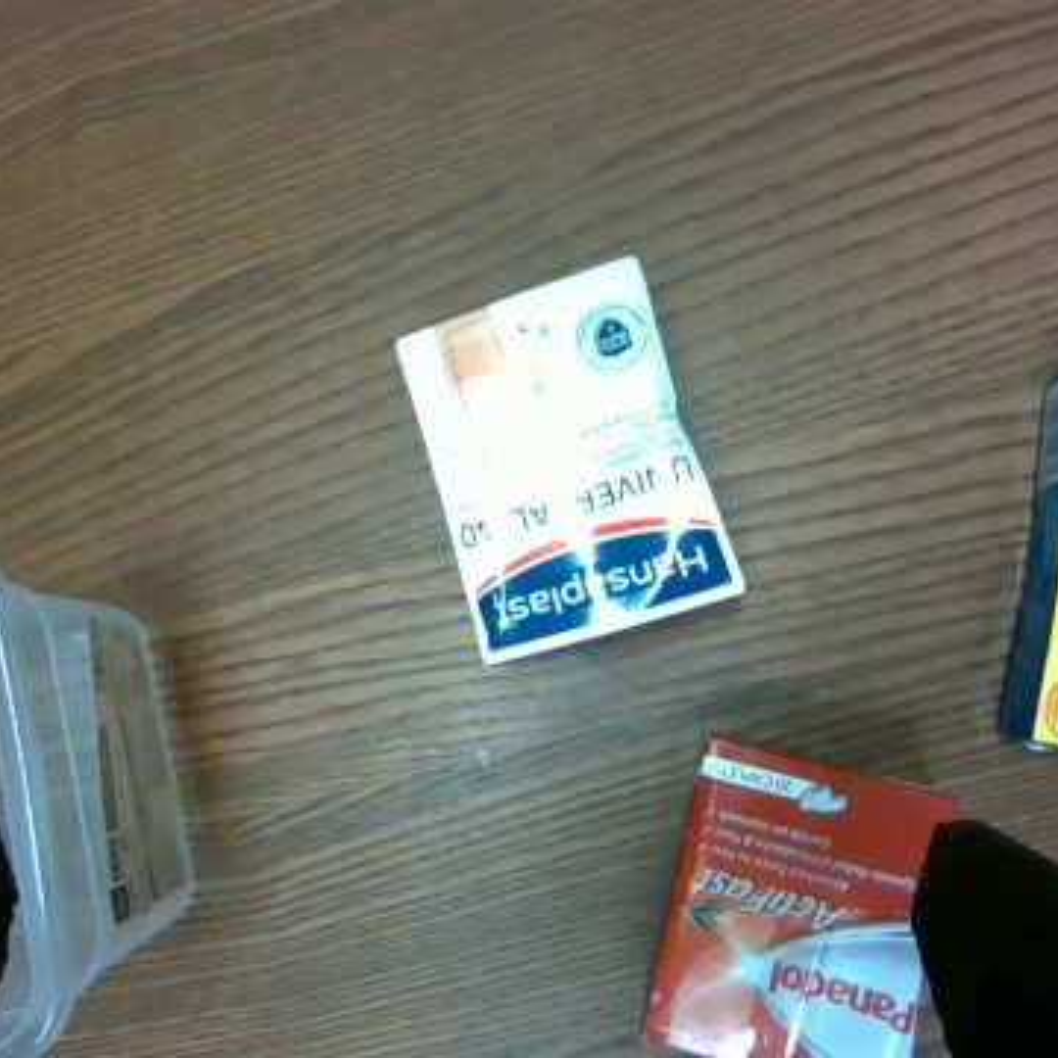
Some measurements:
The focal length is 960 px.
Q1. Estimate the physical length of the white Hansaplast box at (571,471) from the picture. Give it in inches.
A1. 4.2 inches

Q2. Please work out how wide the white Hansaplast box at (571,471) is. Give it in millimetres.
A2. 75 millimetres

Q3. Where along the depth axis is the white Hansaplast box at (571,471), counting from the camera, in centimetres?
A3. 28.5 centimetres

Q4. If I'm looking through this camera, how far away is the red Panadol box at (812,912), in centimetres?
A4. 26.1 centimetres

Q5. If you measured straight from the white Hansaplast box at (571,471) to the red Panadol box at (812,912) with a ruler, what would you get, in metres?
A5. 0.140 metres

